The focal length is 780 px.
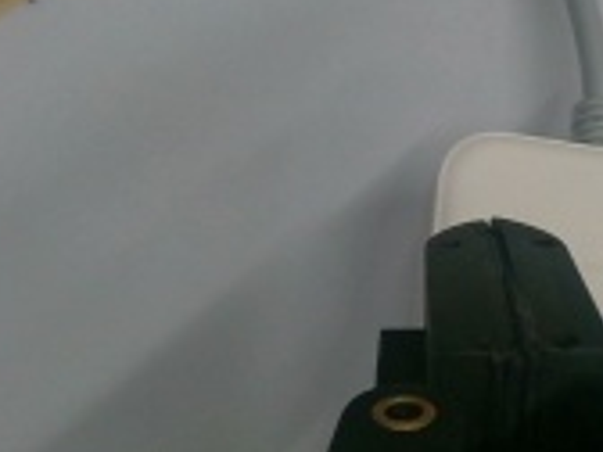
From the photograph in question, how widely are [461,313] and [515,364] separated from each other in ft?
0.034

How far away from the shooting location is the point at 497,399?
76 mm

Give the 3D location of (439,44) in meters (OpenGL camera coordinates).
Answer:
(0.034, 0.044, -0.186)

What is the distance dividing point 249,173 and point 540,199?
0.212 ft

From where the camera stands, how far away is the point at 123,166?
0.173m

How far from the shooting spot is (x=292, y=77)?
182 millimetres

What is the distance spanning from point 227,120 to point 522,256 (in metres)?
0.098

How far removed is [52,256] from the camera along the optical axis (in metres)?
0.166

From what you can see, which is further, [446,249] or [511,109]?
[511,109]

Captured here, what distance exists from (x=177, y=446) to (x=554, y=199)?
84 mm

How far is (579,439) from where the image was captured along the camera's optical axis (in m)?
0.076

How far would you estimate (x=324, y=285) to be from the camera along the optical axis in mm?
162

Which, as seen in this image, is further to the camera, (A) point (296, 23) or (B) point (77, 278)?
(A) point (296, 23)

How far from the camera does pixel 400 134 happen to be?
17.6cm

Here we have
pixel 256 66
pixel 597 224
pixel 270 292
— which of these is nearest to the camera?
pixel 597 224

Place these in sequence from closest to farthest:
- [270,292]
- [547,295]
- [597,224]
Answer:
[547,295] < [597,224] < [270,292]

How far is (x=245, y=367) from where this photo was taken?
155 mm

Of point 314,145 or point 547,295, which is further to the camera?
point 314,145

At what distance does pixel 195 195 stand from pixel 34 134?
1.47 inches

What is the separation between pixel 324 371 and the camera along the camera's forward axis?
6.10 inches

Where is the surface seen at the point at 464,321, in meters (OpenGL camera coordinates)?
(0.018, -0.010, -0.083)

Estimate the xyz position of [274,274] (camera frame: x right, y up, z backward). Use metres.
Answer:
(-0.005, -0.010, -0.163)

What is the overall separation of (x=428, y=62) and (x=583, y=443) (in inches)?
4.90
